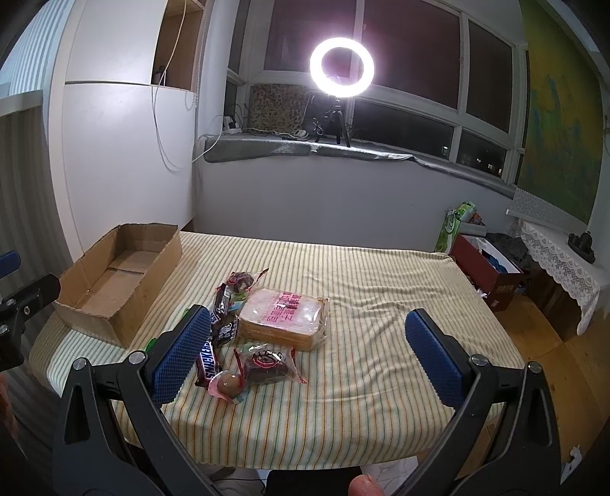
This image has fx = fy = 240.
- point column 246, row 115 distance from viewpoint: 1.32 metres
- point column 442, row 187 distance from viewpoint: 0.86 metres
- point column 127, row 240 distance from viewpoint: 0.41 metres
- point column 141, row 113 distance from viewpoint: 0.43 metres
- point column 440, row 342 distance from viewpoint: 0.07 metres
- point column 175, row 247 distance from viewpoint: 0.39 metres
- point column 275, row 419 camera range: 0.19 metres
